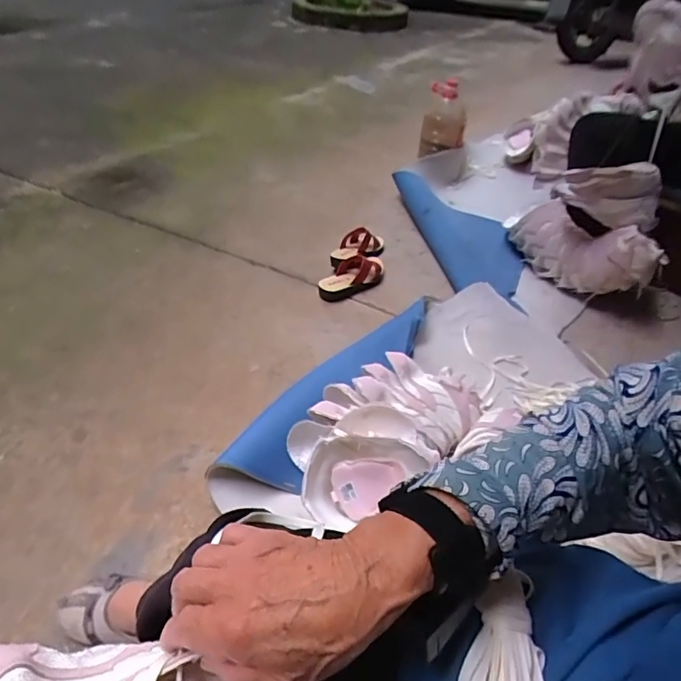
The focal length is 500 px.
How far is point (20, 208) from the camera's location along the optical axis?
1735 mm

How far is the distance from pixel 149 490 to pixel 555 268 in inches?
47.76

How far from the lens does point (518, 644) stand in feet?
1.052

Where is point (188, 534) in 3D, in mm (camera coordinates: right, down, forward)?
(-250, 318, 823)

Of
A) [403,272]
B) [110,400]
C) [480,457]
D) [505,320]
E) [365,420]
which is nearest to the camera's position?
[480,457]

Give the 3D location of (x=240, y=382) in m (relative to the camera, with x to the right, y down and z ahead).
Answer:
(-0.215, 0.092, 1.083)

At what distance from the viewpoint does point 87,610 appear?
67.5 centimetres

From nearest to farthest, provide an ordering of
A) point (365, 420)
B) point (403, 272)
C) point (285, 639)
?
point (285, 639) < point (365, 420) < point (403, 272)

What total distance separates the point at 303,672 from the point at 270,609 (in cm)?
3.5

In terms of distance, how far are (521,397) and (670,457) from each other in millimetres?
822

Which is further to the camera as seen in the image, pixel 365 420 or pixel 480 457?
pixel 365 420

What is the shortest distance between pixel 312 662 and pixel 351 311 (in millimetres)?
1102

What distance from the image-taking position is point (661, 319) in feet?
4.546

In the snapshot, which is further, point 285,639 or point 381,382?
point 381,382

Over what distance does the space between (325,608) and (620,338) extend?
4.269ft

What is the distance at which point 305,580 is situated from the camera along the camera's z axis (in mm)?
272

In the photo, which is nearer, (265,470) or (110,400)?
(265,470)

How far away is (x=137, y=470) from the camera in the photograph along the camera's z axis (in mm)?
908

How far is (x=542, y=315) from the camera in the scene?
1.348 m

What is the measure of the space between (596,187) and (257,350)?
913 millimetres

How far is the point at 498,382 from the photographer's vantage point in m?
1.109

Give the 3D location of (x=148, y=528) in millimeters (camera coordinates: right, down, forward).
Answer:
(-311, 305, 815)

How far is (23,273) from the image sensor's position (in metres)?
1.381
